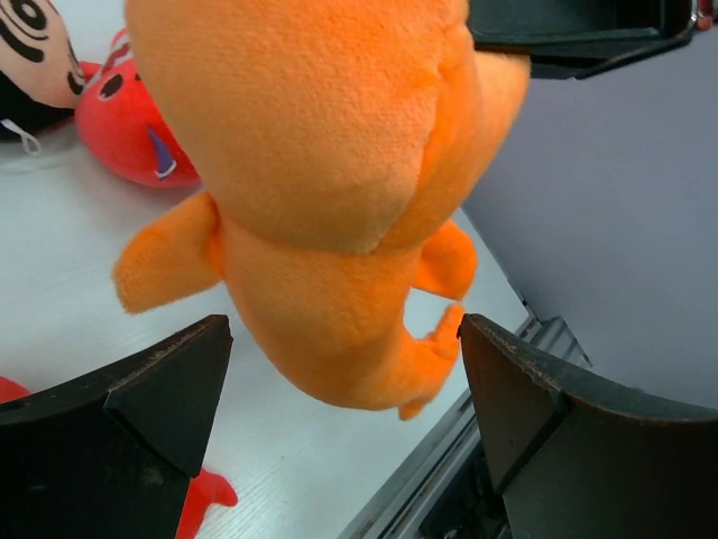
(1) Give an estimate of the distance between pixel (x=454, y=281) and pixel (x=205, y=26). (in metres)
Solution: Roughly 0.124 m in a straight line.
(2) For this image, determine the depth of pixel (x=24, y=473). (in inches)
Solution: Estimated at 2.4 in.
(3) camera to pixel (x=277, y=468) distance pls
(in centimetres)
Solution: 34.3 cm or so.
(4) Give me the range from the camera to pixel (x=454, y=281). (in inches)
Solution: I'd say 7.0 in.
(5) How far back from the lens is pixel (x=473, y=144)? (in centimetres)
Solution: About 12.1 cm.
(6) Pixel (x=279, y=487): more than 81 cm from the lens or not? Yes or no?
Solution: no
